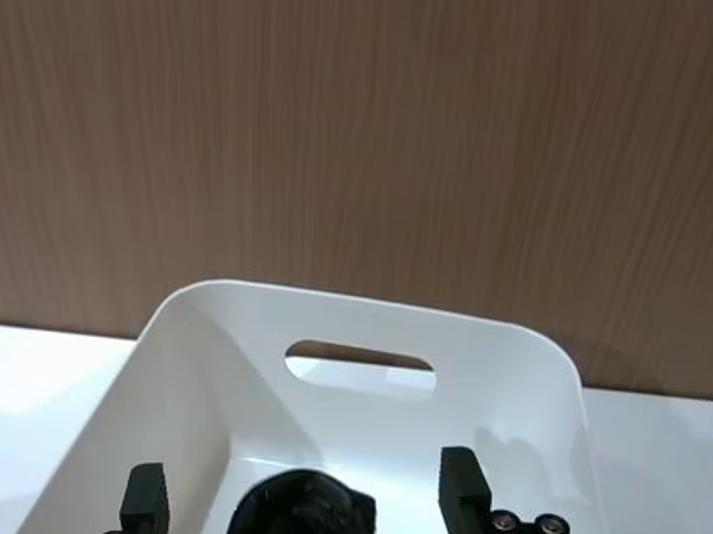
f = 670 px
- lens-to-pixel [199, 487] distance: 36 cm
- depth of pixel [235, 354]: 35 cm
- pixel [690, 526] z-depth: 38 cm
